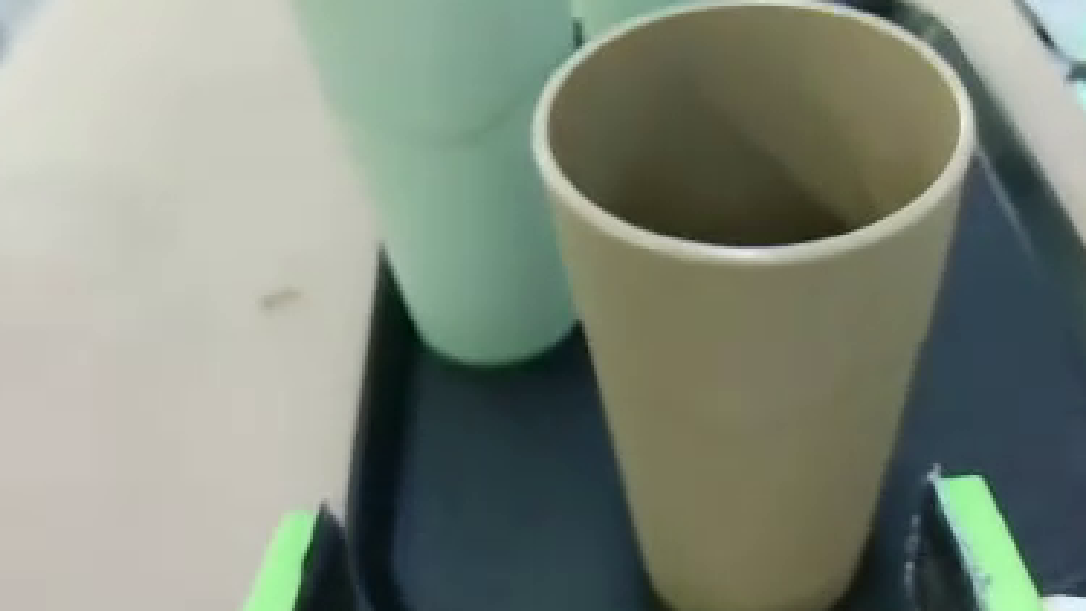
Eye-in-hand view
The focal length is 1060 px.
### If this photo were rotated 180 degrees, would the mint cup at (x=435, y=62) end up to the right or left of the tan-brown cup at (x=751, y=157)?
right

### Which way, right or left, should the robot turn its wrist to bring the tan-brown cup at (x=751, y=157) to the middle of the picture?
right

